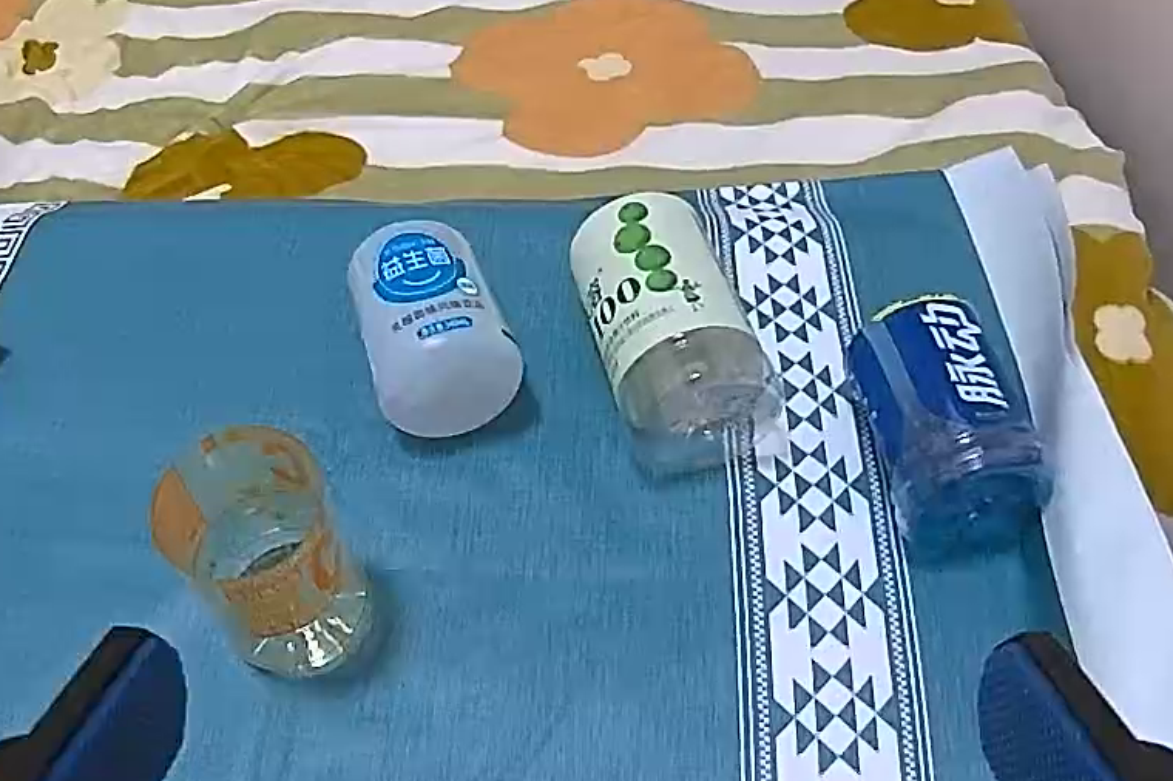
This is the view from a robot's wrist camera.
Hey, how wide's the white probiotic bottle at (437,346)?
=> Side to side, the width of the white probiotic bottle at (437,346) is about 5.3 cm.
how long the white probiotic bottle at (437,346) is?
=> Tip to tip, the white probiotic bottle at (437,346) measures about 9.3 cm.
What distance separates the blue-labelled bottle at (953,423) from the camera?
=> The distance from the camera to the blue-labelled bottle at (953,423) is 33.1 cm.
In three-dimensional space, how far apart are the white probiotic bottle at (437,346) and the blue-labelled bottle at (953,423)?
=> The vector from the white probiotic bottle at (437,346) to the blue-labelled bottle at (953,423) has a length of 19.7 cm.
